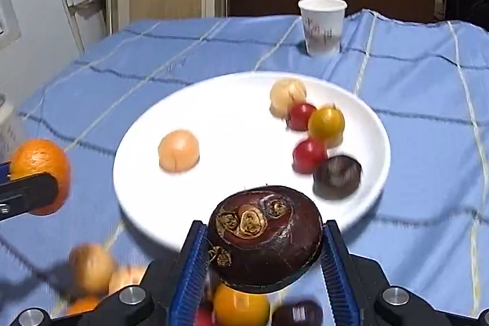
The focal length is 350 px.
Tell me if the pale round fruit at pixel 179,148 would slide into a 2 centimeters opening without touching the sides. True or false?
False

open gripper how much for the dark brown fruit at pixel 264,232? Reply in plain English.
Width-wise, the dark brown fruit at pixel 264,232 comes in at 3.7 centimeters.

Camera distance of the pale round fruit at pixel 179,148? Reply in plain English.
The pale round fruit at pixel 179,148 lies at roughly 32.2 centimeters from the camera.

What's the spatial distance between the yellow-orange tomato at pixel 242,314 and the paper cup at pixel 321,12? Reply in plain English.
The segment joining the yellow-orange tomato at pixel 242,314 and the paper cup at pixel 321,12 has a length of 41.7 centimeters.

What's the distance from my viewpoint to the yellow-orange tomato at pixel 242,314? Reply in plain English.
The yellow-orange tomato at pixel 242,314 lies at roughly 19.4 centimeters from the camera.

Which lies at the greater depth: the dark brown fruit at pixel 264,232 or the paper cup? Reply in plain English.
Comparing the dark brown fruit at pixel 264,232 with the paper cup, the object at greater depth is the paper cup.

